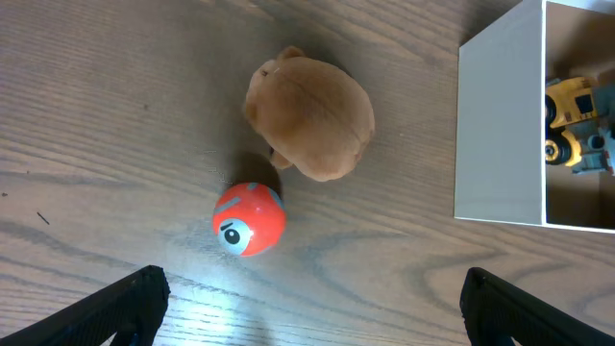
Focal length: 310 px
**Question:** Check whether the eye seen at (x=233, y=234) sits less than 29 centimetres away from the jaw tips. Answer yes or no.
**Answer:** yes

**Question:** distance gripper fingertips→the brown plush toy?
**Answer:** 15.2 centimetres

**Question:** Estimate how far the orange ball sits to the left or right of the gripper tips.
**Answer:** 4.4 centimetres left

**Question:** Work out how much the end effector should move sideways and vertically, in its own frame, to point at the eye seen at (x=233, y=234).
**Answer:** 5.5 centimetres left, then 6.9 centimetres down

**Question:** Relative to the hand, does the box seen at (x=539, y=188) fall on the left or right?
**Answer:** right

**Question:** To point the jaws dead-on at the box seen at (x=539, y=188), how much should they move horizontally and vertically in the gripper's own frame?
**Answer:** 16.5 centimetres right, then 3.5 centimetres down

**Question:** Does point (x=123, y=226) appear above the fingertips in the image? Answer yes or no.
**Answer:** yes

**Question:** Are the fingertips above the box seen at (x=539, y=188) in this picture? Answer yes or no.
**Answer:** no

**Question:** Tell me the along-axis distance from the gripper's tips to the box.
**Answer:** 12.4 centimetres

